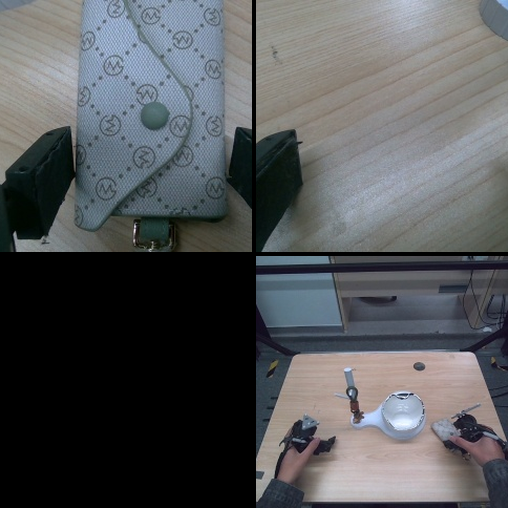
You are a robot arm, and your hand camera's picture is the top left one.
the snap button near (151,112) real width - 10 mm
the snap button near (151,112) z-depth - 86 mm
